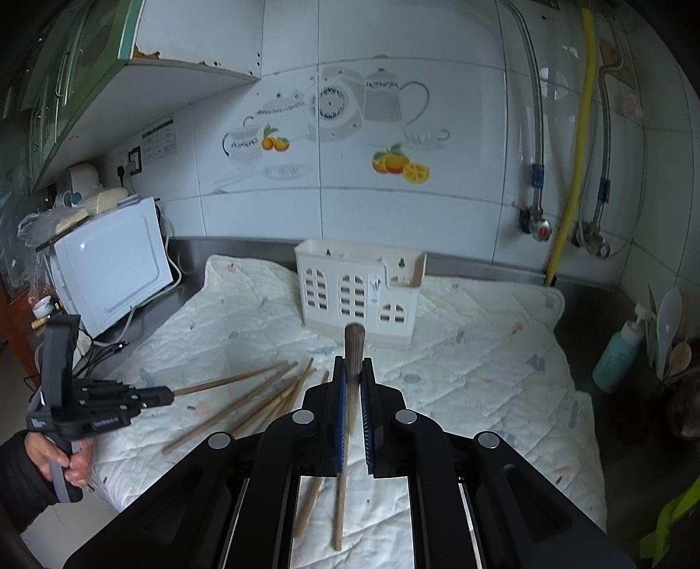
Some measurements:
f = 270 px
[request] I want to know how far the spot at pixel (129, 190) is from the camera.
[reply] 62.2cm
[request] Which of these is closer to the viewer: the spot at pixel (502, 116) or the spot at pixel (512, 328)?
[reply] the spot at pixel (502, 116)
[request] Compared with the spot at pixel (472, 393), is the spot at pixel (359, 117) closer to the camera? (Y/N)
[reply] N
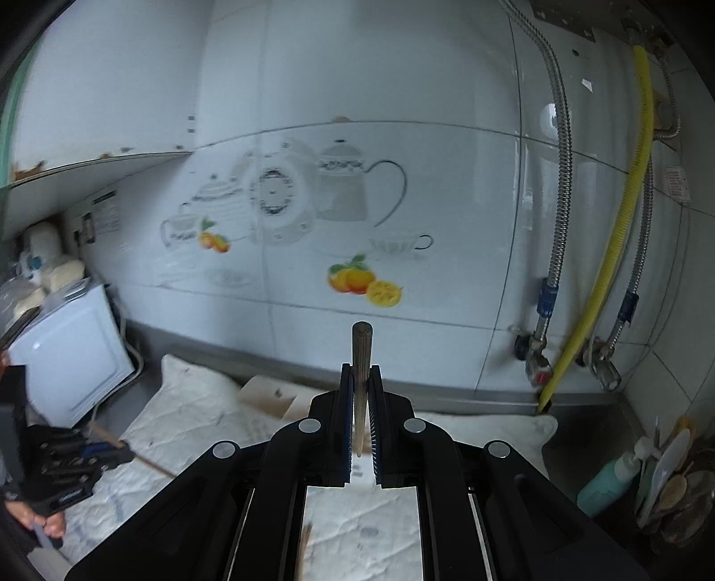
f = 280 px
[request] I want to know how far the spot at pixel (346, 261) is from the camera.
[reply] 35.1cm
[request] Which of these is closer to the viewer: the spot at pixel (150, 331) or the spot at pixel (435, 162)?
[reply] the spot at pixel (435, 162)
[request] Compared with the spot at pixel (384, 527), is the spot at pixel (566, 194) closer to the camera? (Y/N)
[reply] Y
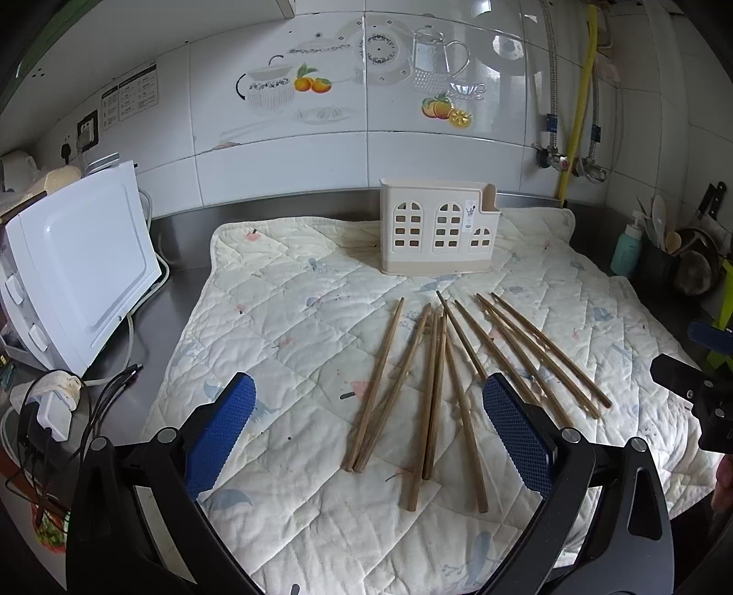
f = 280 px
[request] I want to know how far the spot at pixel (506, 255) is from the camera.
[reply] 51.0cm
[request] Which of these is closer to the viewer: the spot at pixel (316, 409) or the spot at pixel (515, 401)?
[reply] the spot at pixel (515, 401)
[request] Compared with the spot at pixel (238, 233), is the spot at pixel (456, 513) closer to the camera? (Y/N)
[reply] Y
